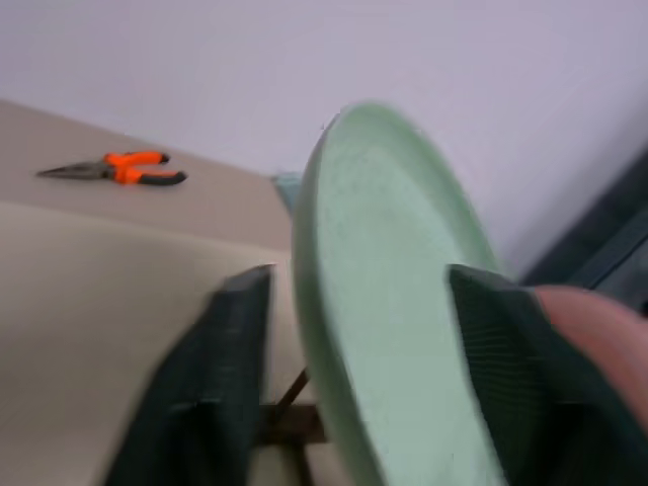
Is the surface at 245,174 more remote from the camera than the surface at 134,192? Answer in JSON.
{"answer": true}
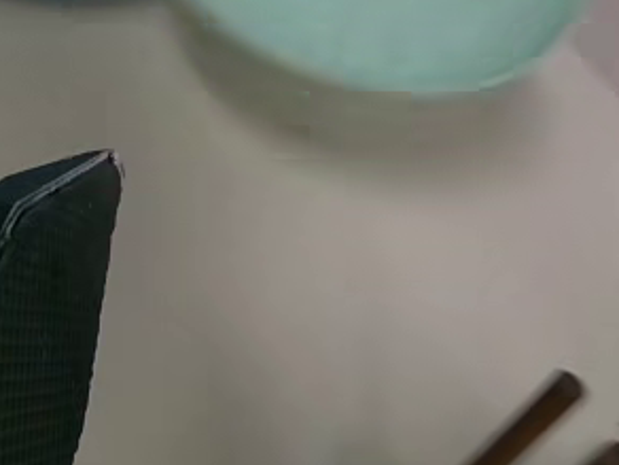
Is the surface at 295,15 more remote from the camera than the surface at 62,215? Answer in JSON.
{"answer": true}
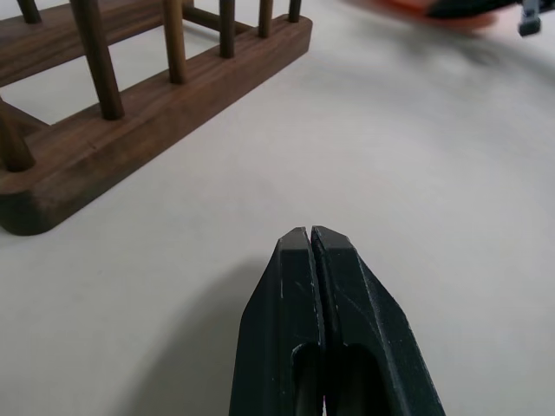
Is the surface at 59,52 more remote from the camera than the surface at 70,140? Answer in JSON.
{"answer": true}
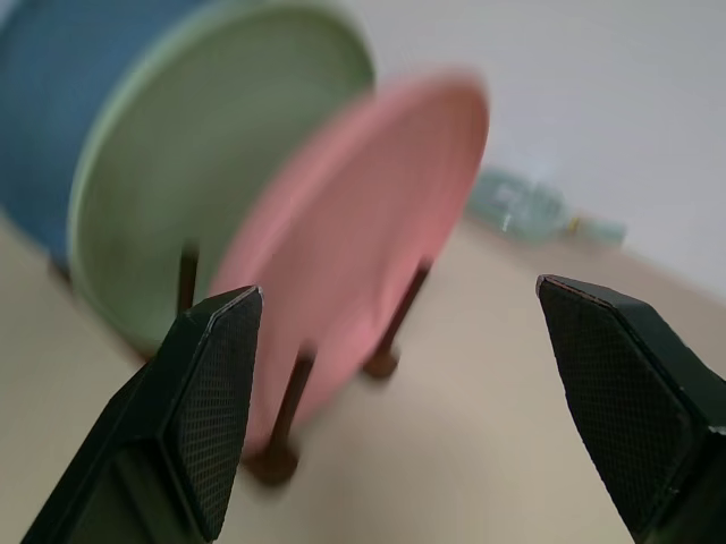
Is the surface at 153,51 more remote from the camera than the surface at 200,409? Answer in JSON.
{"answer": true}
